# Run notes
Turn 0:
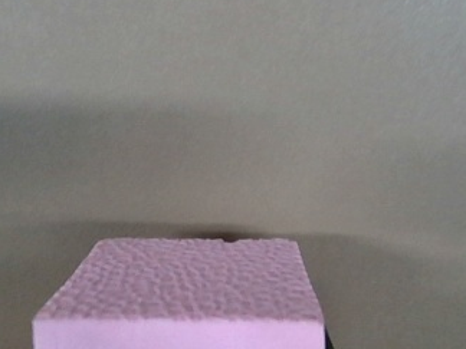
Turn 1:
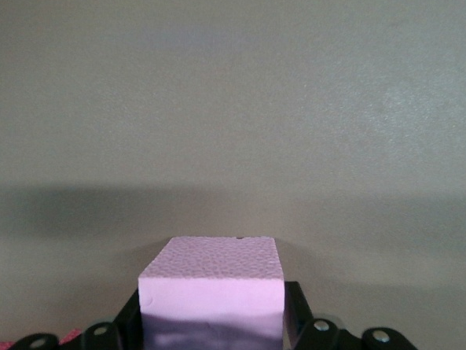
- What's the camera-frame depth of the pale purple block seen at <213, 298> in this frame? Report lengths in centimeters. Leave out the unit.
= 11.8
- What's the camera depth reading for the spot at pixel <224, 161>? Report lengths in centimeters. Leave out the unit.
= 17.7
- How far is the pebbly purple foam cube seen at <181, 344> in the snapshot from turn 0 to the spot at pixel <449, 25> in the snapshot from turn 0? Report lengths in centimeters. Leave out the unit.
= 13.6
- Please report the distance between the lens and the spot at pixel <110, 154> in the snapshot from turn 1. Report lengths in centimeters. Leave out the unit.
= 18.2
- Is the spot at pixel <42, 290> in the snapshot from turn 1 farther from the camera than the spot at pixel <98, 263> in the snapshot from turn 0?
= Yes.
